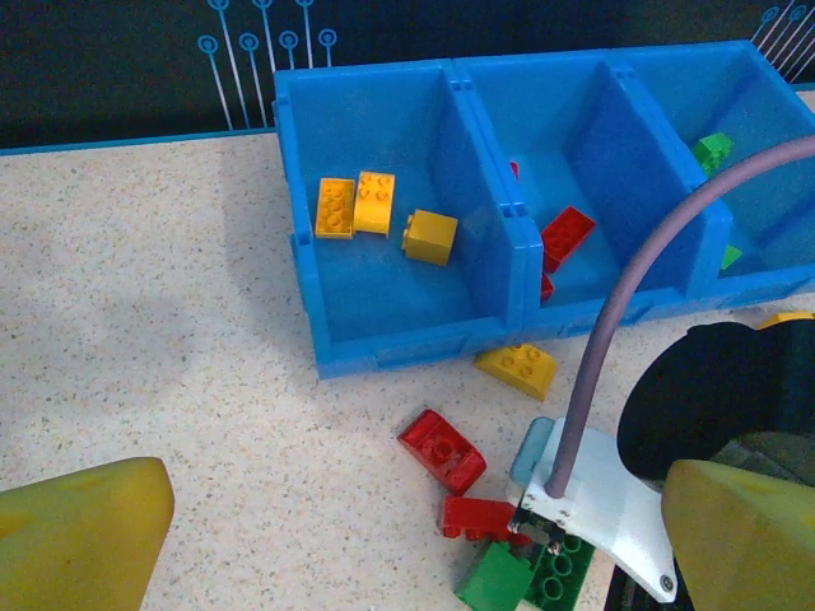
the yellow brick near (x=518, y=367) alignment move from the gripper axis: Right 3 inches / down 6 inches.
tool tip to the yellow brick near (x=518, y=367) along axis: 10 inches.
